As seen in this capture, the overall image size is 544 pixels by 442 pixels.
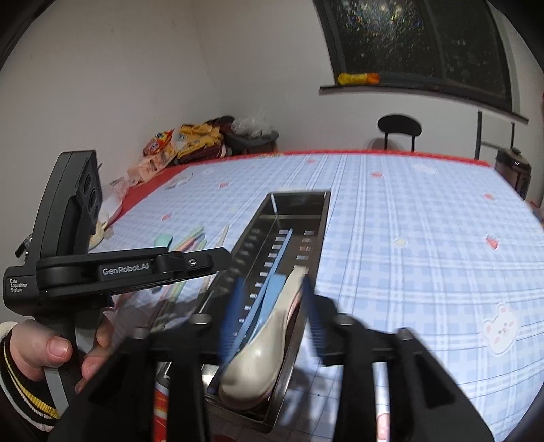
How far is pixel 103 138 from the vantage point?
66.0 cm

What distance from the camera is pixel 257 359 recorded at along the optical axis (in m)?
0.11

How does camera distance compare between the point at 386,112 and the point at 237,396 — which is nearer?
the point at 237,396

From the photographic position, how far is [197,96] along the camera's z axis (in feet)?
3.71

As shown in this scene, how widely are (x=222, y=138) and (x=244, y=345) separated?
3.712 ft

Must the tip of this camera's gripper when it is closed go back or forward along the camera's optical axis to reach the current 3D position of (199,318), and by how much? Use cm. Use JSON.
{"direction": "back", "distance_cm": 4.6}

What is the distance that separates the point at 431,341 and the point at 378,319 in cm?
5.9

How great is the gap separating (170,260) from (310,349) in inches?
5.28

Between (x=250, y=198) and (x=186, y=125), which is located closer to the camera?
(x=250, y=198)

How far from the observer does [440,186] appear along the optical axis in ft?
0.99

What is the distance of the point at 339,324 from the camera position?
79 mm

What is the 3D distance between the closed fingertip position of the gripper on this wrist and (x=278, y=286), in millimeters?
69

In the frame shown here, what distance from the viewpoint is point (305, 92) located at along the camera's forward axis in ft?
3.52

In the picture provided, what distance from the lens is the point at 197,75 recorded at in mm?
1099

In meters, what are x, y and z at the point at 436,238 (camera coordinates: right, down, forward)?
(0.219, 0.016, 0.213)

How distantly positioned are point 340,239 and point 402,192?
0.17m

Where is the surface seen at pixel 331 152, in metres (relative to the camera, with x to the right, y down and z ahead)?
(0.170, -0.204, 0.542)

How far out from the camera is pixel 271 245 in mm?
281

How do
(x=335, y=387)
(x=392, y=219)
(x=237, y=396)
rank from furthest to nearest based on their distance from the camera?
(x=392, y=219) → (x=335, y=387) → (x=237, y=396)

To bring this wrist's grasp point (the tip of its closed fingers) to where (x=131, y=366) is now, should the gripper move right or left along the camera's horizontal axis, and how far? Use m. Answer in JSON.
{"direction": "left", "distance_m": 0.050}

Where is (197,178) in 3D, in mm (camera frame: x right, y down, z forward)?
(-225, -146, 605)

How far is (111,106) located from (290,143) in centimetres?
110.2

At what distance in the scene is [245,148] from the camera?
1.11 meters

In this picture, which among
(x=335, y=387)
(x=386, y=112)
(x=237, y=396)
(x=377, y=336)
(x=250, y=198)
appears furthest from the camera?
(x=386, y=112)

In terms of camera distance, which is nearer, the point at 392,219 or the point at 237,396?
the point at 237,396

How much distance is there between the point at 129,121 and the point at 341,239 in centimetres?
108.0

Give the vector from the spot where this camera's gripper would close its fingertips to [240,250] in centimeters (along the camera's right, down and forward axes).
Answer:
(-3.5, -0.9, 10.2)
